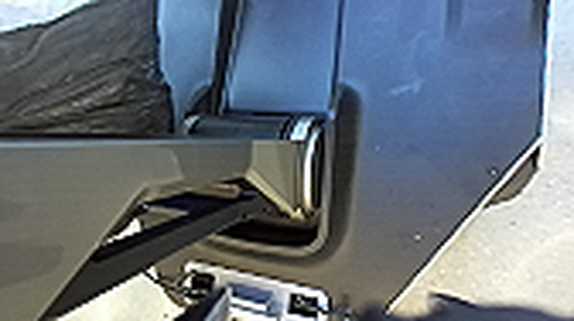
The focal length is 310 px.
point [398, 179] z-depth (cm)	36.4
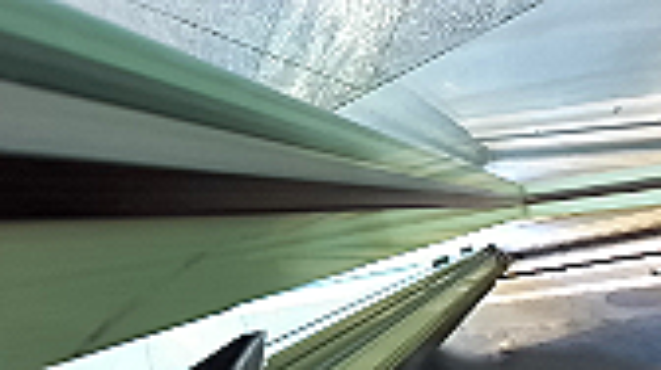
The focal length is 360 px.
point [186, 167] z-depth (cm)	13.4
